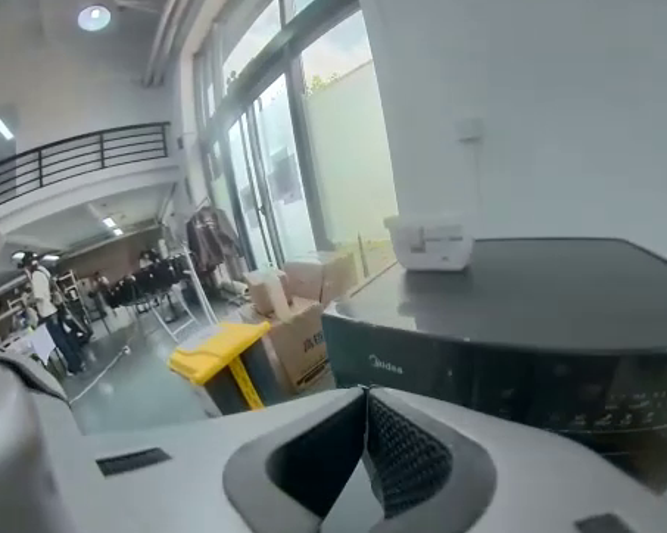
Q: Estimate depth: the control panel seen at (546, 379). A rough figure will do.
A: The control panel seen at (546, 379) sits about 5 inches away.
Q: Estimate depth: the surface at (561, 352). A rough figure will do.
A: The surface at (561, 352) sits about 5 inches away.
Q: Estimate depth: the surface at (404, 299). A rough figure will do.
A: The surface at (404, 299) sits about 12 inches away.
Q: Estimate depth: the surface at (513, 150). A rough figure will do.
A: The surface at (513, 150) sits about 24 inches away.
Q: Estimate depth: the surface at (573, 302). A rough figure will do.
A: The surface at (573, 302) sits about 7 inches away.
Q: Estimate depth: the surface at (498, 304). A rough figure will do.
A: The surface at (498, 304) sits about 9 inches away.
